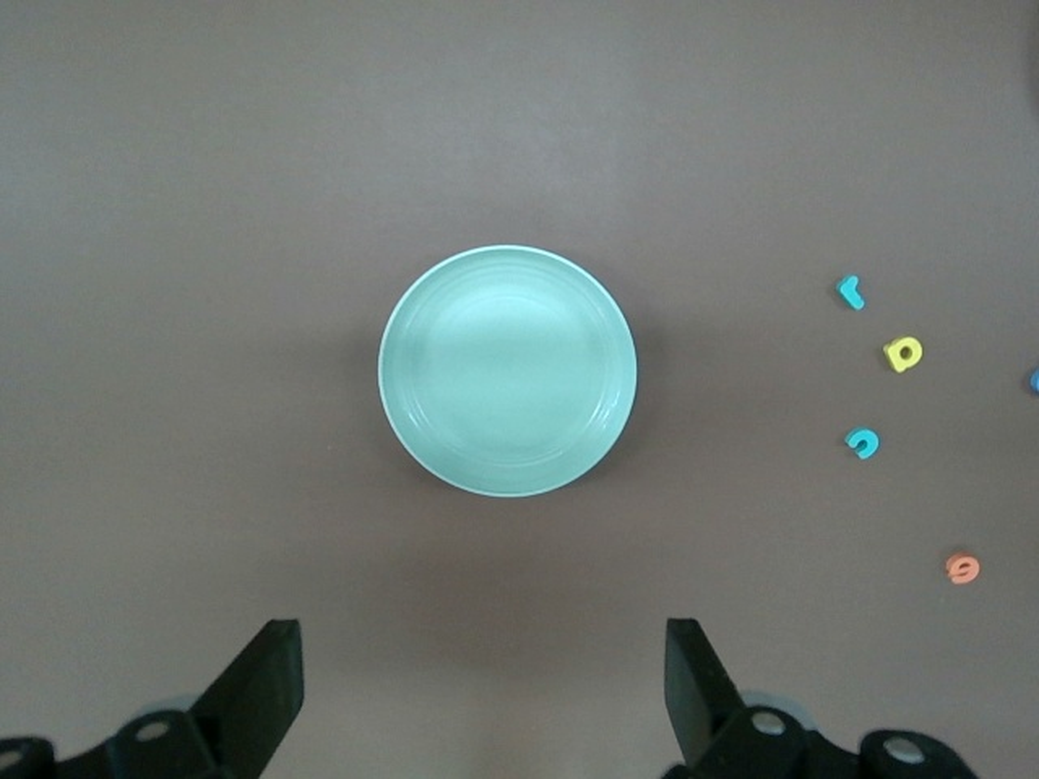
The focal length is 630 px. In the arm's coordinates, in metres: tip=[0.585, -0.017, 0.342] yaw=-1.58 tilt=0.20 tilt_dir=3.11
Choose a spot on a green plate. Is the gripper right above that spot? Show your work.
Green plate: at (507, 356)
Where the gripper would land: (512, 350)
Offset right in the picture ≈ -0.004 m
Offset up in the picture ≈ -0.005 m
Picture right, in the arm's axes = (cos(yaw), sin(yaw)) = (cos(-1.58), sin(-1.58)) = (-0.009, -1.000)
Picture up, in the arm's axes = (-sin(yaw), cos(yaw)) = (1.000, -0.009)
Move = offset right × picture right + offset up × picture up = -0.004 × (-0.009, -1.000) + (-0.005) × (1.000, -0.009) = (-0.005, 0.004) m
Target = tip + move = (0.585, -0.017) + (-0.005, 0.004) = (0.580, -0.013) m
Length of the move = √((-0.005)² + 0.004²) = 0.006 m
Lined up (within 0.02 m)? 0.006 < 0.02, so yes
